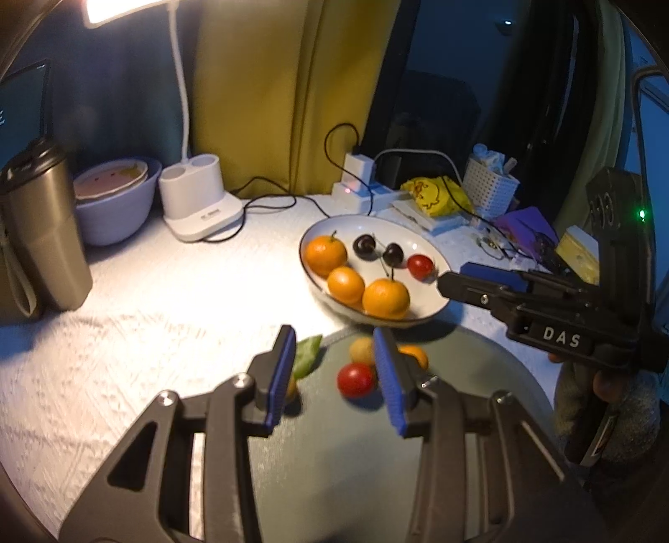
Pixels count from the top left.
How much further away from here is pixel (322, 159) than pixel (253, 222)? The camera's distance to pixel (322, 159) is greater than its distance to pixel (253, 222) by 51 mm.
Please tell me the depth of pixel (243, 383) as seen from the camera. The picture puts pixel (243, 383) at a depth of 75 mm.
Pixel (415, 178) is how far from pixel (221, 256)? Taking depth into account, pixel (221, 256) and pixel (415, 178) are 365 mm apart.
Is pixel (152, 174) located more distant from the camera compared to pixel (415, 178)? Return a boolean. false
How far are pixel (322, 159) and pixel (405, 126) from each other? Pixel (405, 126) lies at a distance from pixel (322, 159) of about 236 mm.
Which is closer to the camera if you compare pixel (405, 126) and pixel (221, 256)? Between pixel (405, 126) and pixel (221, 256), the one more in the foreground is pixel (221, 256).
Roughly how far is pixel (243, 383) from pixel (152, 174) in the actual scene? From pixel (243, 383) to pixel (152, 174) it is 319 mm.
